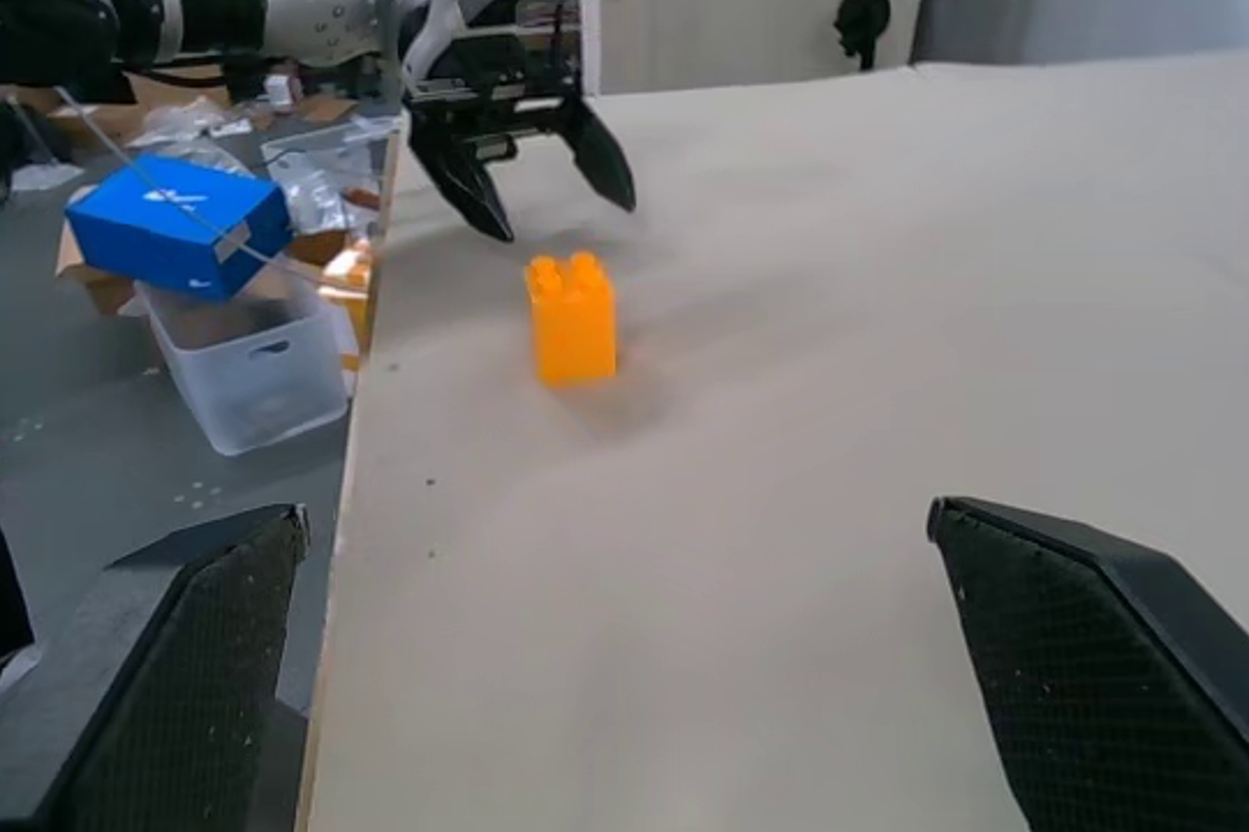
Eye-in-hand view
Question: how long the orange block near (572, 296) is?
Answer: Around 44 millimetres, longest side.

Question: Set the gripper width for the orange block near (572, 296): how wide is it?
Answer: It measures about 30 millimetres.

